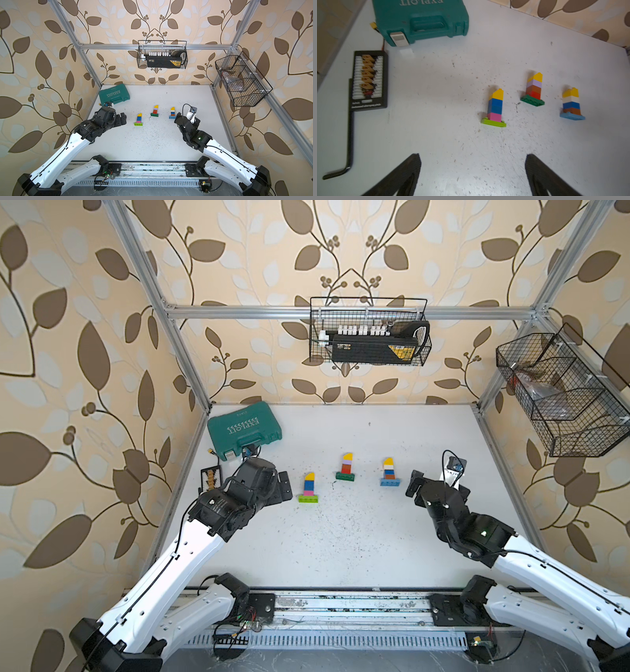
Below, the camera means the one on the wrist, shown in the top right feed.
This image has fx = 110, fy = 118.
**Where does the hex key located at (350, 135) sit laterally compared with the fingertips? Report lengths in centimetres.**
Left 28 centimetres.

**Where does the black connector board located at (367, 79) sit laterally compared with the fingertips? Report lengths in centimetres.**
Left 25 centimetres.

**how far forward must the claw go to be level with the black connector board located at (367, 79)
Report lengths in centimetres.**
18 centimetres.

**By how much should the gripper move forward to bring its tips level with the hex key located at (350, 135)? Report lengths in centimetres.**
12 centimetres.

